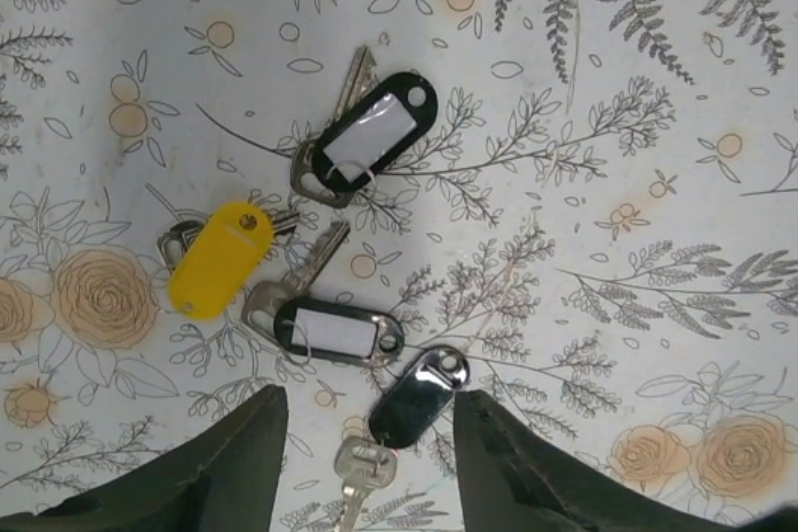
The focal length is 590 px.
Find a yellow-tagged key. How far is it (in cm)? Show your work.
Location: (231, 244)
Edge pixels: (184, 313), (256, 209)
Apparent size = sqrt((256 - 184)**2 + (313 - 209)**2) = 126 px
True size ~ 4.7 cm
Depth = focal length * true size / apparent size = 590 * 4.7 / 126 = 22.0 cm
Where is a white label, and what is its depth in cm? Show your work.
Location: (386, 123)
Edge pixels: (335, 167), (403, 108)
Apparent size = sqrt((403 - 335)**2 + (167 - 108)**2) = 90 px
True size ~ 3.0 cm
Depth = focal length * true size / apparent size = 590 * 3.0 / 90 = 19.7 cm
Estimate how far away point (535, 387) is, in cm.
22.9
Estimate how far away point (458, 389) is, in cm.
22.7
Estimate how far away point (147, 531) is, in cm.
6.1
